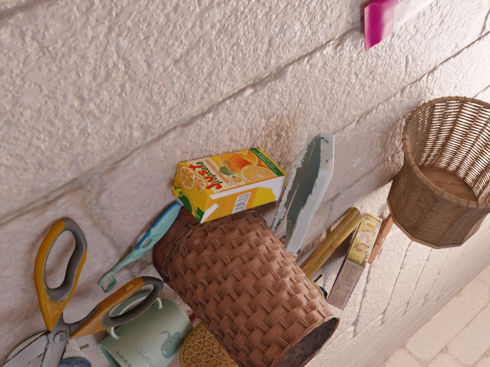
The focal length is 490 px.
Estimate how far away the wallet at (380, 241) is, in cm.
109.9
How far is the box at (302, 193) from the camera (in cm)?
64.3
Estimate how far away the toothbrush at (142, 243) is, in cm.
56.2
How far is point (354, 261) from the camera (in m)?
0.97
